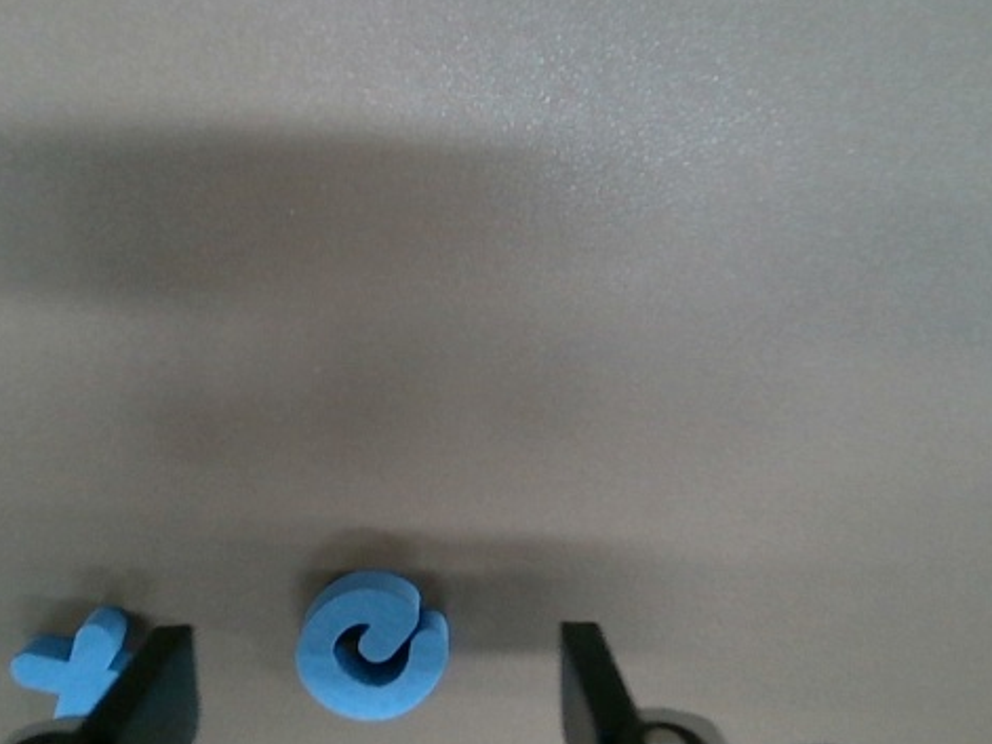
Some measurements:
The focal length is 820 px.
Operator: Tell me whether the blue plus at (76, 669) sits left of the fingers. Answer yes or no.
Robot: yes
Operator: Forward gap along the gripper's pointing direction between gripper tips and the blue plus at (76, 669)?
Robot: 1.0cm
